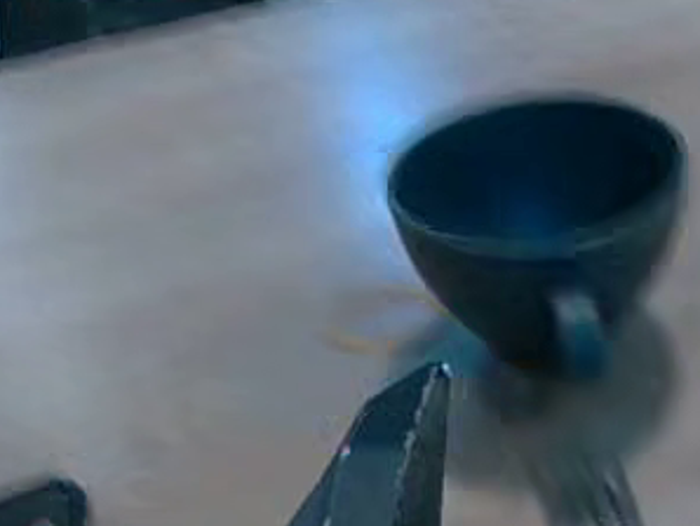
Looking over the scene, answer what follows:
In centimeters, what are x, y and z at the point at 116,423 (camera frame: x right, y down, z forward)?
(-7.5, 5.2, 32.7)

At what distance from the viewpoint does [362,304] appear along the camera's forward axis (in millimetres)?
347

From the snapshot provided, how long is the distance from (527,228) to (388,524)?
10.11 inches

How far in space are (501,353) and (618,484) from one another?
58mm

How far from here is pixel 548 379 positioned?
294 millimetres

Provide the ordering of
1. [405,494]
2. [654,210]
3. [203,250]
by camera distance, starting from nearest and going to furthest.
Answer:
[405,494]
[654,210]
[203,250]

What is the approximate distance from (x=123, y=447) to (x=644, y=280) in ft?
0.561

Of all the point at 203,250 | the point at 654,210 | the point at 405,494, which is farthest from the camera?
the point at 203,250

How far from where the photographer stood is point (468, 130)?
33.0cm

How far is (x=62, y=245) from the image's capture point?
1.435ft

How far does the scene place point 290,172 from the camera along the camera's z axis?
0.445 m

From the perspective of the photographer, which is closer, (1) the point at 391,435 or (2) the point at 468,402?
(1) the point at 391,435

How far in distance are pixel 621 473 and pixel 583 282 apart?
54 millimetres

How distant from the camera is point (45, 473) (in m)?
0.315

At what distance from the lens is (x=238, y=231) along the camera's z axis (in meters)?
0.412

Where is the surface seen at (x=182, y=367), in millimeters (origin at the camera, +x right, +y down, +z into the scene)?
(-57, 36, 344)

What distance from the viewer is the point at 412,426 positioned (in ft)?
0.296

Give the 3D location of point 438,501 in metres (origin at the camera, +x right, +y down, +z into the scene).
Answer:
(0.009, 0.023, 0.094)

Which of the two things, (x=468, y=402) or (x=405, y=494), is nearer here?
(x=405, y=494)

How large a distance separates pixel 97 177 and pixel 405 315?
0.214 meters

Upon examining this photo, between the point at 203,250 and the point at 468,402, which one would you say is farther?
the point at 203,250

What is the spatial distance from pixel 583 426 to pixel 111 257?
0.737 feet

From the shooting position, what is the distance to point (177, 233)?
422 millimetres
